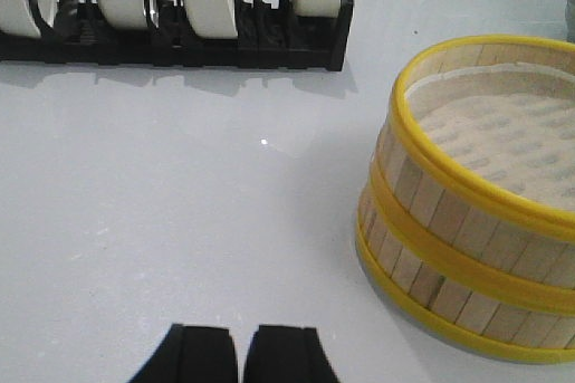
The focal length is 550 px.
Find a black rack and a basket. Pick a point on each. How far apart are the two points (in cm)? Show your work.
Black rack: pixel (277, 38), depth ~ 63.3 cm
Basket: pixel (478, 209), depth ~ 31.2 cm
Gap in the image plane ~ 23.6 cm
Depth gap = 63.3 - 31.2 = 32.1 cm
Straight-line distance = sqrt(gap in the image plane**2 + depth gap**2) = sqrt(23.6**2 + 32.1**2) = 39.8 cm
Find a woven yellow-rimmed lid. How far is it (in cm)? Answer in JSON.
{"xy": [552, 222], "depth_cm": 29.2}
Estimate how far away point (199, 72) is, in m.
0.616
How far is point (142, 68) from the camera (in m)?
0.615
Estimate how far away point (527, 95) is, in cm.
43.8
